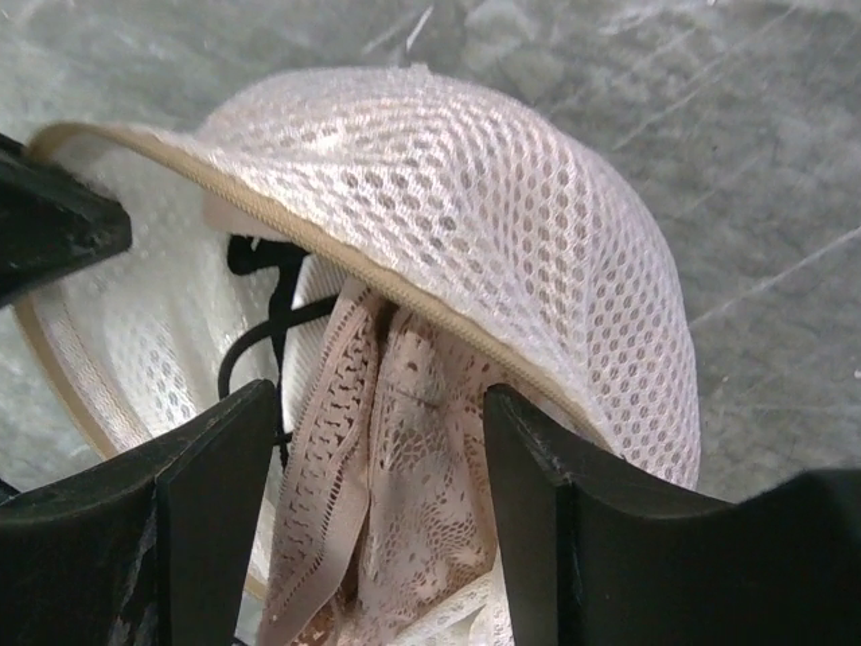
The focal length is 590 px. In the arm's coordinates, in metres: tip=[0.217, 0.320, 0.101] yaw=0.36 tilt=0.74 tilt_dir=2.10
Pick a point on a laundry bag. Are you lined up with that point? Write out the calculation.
Laundry bag: at (484, 275)
Where the gripper would land, going straight down: (379, 393)
Error right in the image ≈ 0.026 m
Error up in the image ≈ 0.032 m
Image right, in the arm's axes = (cos(yaw), sin(yaw)) = (cos(0.36), sin(0.36)) = (0.936, 0.352)
Image up, in the arm's axes = (-sin(yaw), cos(yaw)) = (-0.352, 0.936)
Move = error right · image right + error up · image up = 0.026 · (0.936, 0.352) + 0.032 · (-0.352, 0.936) = (0.013, 0.039) m
New position = tip + move = (0.217, 0.320) + (0.013, 0.039) = (0.230, 0.359) m
Distance to move = √(0.013² + 0.039²) = 0.041 m
Lined up (within 0.02 m)? 0.041 ≥ 0.02, so no
